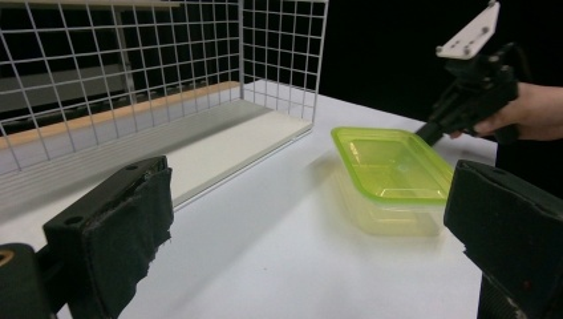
| pixel of the container | (x=391, y=174) |
